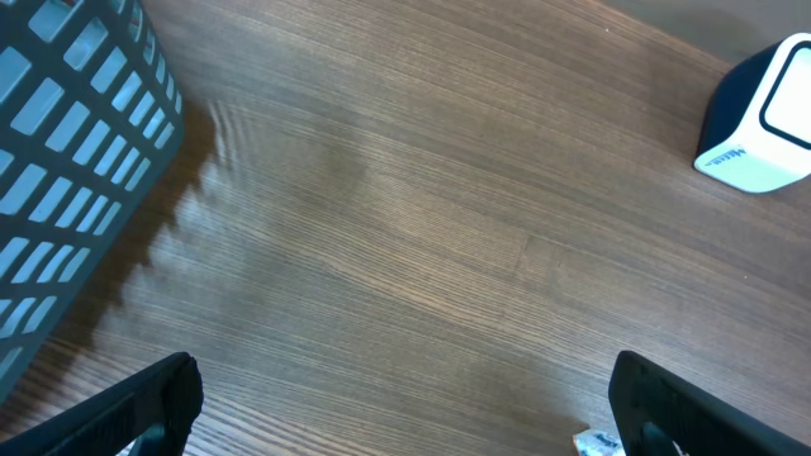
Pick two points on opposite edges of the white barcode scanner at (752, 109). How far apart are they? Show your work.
Physical span ≈ 13.1 cm
Edge pixels: (752, 57), (752, 191)
Apparent span = 191 − 57 = 134 px
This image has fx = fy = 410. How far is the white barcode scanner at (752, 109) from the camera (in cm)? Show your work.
Distance = focal length × physical span ÷ apparent span = 410 × 13.1 ÷ 134 = 40.1 cm
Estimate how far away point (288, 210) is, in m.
0.353
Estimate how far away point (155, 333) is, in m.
0.319
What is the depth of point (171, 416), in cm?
8.5
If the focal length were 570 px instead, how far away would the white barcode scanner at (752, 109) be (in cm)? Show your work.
Distance = focal length × physical span ÷ apparent span = 570 × 13.1 ÷ 134 = 55.7 cm
